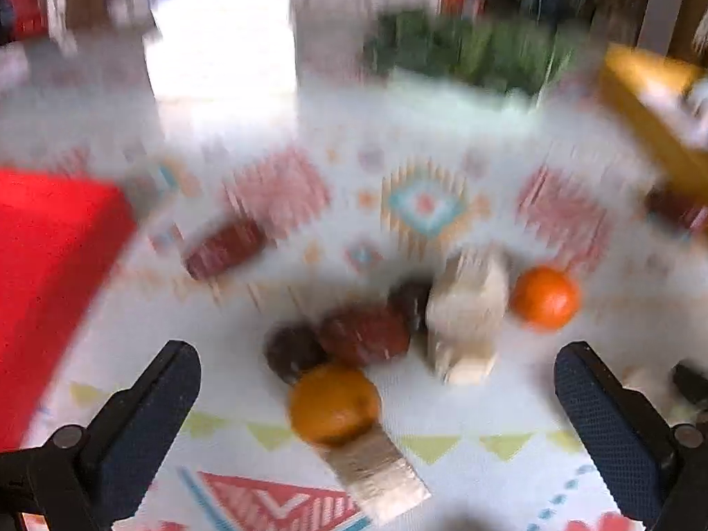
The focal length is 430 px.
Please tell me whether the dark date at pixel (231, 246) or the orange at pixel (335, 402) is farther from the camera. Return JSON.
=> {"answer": "dark date"}
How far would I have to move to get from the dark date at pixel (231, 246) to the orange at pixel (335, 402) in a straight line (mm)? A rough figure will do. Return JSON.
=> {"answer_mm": 96}
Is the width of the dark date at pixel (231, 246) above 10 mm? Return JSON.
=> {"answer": true}
